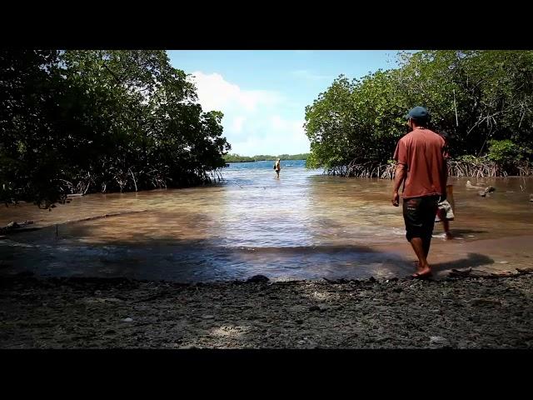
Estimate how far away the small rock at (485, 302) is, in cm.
391.0
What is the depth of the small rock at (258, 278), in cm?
516.4
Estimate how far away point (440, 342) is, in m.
3.059
